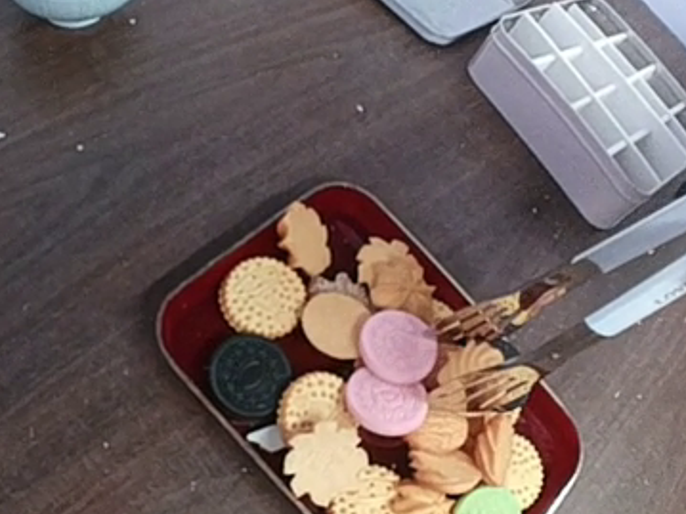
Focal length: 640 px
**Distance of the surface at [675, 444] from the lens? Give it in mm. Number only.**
431

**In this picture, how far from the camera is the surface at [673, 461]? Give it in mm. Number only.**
424

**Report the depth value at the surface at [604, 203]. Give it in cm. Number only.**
47.7

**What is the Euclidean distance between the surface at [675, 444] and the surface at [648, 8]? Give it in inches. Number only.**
22.3

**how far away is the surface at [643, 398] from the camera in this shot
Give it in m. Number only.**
0.438

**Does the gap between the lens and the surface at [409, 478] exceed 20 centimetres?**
Yep

